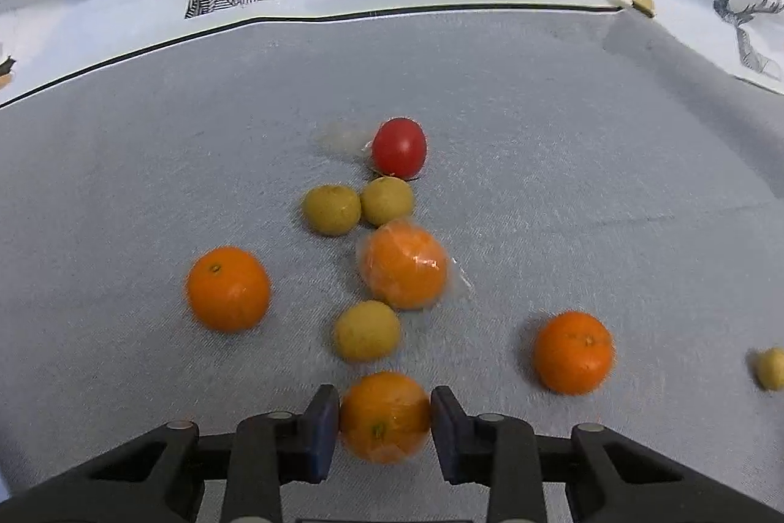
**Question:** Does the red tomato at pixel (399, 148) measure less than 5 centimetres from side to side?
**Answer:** Yes.

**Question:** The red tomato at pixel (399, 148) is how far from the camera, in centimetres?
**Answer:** 22.8 centimetres.

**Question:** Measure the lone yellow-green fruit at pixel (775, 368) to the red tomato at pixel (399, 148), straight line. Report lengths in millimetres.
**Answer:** 257 millimetres.

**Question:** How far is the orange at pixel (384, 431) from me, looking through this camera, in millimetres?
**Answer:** 138 millimetres.

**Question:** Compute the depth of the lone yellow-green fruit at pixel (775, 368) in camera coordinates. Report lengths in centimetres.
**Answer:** 19.6 centimetres.

